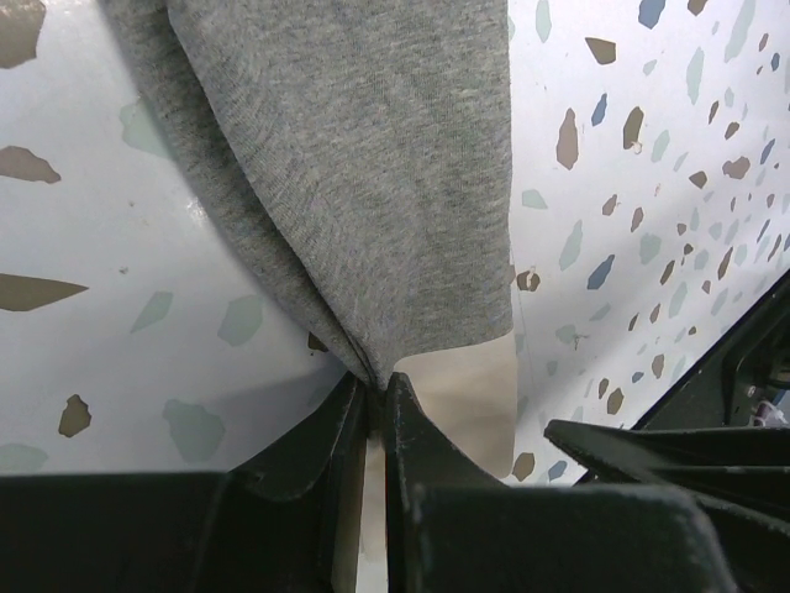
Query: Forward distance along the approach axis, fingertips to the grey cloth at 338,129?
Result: About 0.027 metres.
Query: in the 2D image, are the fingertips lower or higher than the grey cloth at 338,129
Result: Lower.
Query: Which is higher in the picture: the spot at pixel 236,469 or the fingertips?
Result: The fingertips.
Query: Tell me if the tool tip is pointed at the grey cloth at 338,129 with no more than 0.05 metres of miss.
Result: Nope.
